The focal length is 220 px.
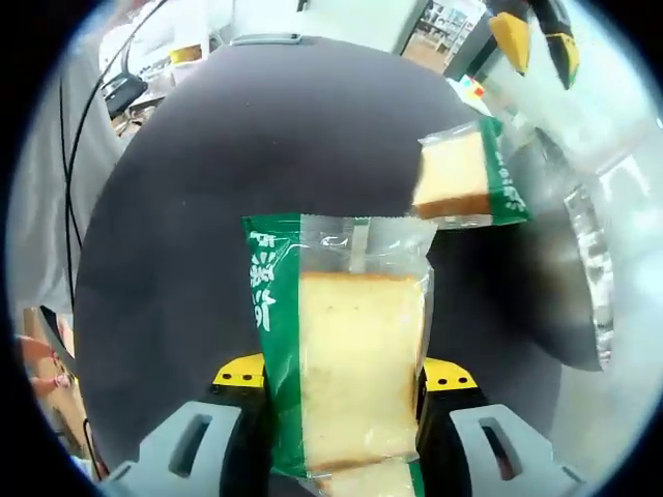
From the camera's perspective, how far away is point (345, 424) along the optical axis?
0.071 m

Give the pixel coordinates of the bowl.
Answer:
[585, 259]

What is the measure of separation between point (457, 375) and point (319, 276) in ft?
0.253

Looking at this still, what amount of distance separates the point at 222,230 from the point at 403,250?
132 millimetres

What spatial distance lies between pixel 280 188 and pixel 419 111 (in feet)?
0.859

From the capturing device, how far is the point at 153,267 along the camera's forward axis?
12.6 centimetres

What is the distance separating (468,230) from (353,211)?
0.133m

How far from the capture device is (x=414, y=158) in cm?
22.6

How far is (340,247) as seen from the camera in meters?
0.099

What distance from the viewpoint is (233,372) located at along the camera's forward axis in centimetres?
8.0

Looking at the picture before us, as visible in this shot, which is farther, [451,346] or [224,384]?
[451,346]

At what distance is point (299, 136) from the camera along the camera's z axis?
0.648 ft

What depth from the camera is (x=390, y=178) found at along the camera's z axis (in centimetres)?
20.4

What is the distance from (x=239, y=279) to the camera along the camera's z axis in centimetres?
14.3

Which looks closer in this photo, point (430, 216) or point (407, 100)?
point (430, 216)

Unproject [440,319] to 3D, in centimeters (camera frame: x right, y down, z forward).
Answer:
(8.5, 5.6, 16.8)

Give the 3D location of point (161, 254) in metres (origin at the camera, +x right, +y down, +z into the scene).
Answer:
(-0.144, 0.000, 0.130)

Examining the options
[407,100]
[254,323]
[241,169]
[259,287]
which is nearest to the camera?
[259,287]
